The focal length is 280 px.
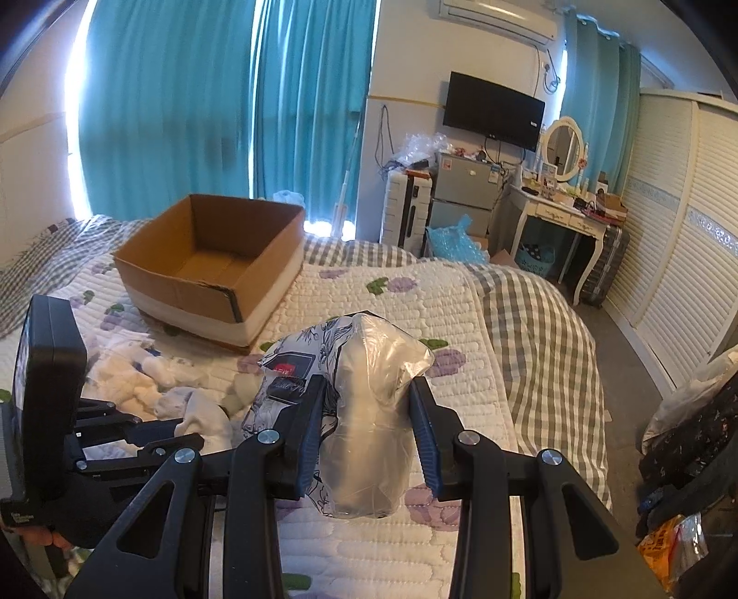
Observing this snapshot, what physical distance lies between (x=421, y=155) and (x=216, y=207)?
1519 millimetres

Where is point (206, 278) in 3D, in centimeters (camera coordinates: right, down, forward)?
(-25.5, -4.8, 39.7)

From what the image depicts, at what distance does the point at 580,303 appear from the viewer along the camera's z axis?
180.6cm

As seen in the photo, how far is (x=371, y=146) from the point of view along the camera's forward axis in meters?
1.82

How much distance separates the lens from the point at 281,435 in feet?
0.25

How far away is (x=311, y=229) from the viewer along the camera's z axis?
7.132 ft

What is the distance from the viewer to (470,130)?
158.9 centimetres

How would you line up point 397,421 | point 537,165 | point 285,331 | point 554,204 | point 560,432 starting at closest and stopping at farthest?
point 397,421, point 560,432, point 285,331, point 554,204, point 537,165

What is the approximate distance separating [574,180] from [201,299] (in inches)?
93.76

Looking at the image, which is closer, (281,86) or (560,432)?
(560,432)

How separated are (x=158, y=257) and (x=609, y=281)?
2.56 metres

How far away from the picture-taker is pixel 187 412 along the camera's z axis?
0.19 metres

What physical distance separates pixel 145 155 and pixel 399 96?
1.64 meters

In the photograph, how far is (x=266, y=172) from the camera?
2029 mm

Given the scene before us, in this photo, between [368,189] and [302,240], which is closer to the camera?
[302,240]

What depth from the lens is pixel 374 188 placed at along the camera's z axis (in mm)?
1999

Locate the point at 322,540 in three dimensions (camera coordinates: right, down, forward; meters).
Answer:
(-0.033, 0.166, 0.153)
